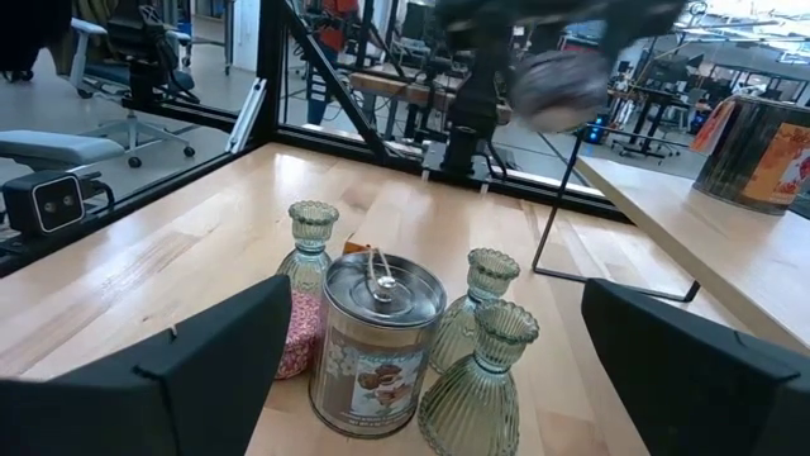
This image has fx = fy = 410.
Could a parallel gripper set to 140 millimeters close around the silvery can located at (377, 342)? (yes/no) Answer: Yes
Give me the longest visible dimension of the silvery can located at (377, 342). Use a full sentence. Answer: Judging from the image, the silvery can located at (377, 342) is about 111 millimeters long.
